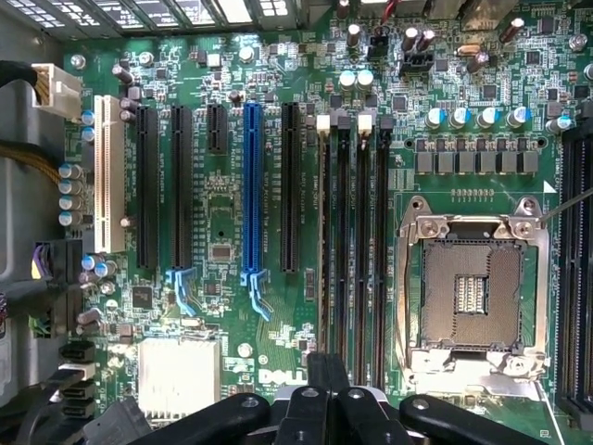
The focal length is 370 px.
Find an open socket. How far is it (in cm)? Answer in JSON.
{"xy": [470, 293], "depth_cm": 19.2}
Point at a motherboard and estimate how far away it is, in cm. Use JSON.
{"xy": [221, 231], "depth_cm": 20.6}
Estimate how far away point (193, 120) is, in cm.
20.6
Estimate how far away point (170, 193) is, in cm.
20.5
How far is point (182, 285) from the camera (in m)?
0.194
